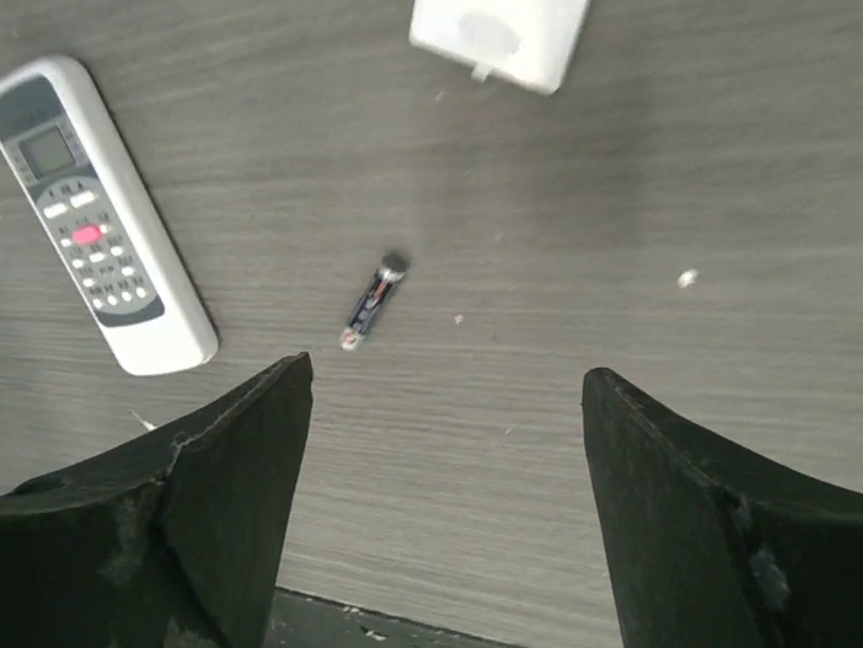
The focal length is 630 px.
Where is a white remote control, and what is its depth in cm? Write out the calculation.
Pixel: (44, 111)
Opposite edges: (21, 67), (173, 371)
Apparent size = √((173 − 21)² + (371 − 67)²) = 340 px
Real size ≈ 13.2 cm
Distance = focal length × real size / apparent size = 630 × 13.2 / 340 = 24.5 cm
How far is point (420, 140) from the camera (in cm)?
20.8
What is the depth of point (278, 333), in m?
0.27
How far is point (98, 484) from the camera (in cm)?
7.6
